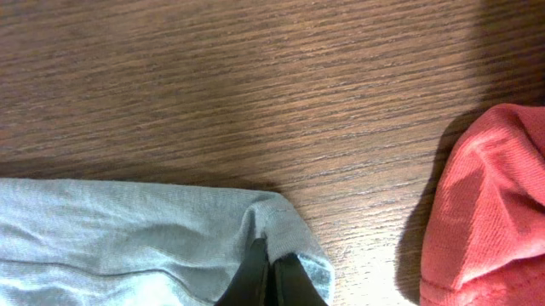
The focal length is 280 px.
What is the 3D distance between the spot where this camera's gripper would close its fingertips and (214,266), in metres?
0.02

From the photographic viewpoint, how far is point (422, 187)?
10.0 cm

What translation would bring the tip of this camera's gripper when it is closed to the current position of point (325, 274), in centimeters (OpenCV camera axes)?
(2.0, 0.9, 0.5)

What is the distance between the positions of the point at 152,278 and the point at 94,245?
2.4 centimetres

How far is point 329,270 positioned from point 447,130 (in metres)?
0.07

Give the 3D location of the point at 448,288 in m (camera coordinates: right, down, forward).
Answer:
(0.059, 0.045, 0.090)

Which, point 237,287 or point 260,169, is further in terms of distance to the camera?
point 260,169

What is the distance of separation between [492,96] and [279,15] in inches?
3.12

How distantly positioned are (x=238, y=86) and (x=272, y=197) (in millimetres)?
40

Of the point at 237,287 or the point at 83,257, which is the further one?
the point at 83,257

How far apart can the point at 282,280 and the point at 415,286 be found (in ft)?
0.23

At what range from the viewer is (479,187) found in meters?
0.09

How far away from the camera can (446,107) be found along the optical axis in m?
0.10

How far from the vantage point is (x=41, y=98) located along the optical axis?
0.309ft

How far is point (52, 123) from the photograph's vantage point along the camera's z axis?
0.10 m

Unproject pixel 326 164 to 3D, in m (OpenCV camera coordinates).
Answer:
(0.020, 0.004, 0.098)

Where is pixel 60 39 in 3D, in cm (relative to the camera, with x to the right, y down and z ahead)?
(-7.1, -3.8, 9.2)

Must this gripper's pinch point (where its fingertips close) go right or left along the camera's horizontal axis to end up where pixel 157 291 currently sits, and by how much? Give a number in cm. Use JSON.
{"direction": "left", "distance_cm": 4.2}

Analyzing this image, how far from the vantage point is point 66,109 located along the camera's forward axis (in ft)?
0.31

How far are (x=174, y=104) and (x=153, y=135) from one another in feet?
0.04

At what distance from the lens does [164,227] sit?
10.0cm

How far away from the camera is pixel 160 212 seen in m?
0.10

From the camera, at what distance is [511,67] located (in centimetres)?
9.5
